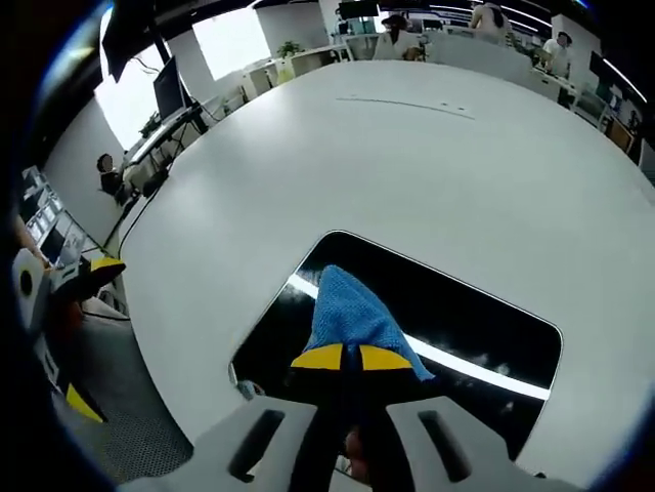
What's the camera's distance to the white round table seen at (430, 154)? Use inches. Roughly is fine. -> It's 9 inches away.
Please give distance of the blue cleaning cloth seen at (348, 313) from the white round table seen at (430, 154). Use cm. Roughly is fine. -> Around 22 centimeters, point to point.
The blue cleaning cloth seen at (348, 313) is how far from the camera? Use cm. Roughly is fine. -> The depth is 11 centimeters.
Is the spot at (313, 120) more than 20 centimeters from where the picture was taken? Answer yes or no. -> Yes.
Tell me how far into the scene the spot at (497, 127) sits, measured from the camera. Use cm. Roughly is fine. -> I'd say 25 centimeters.
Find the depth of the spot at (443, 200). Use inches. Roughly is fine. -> About 7 inches.
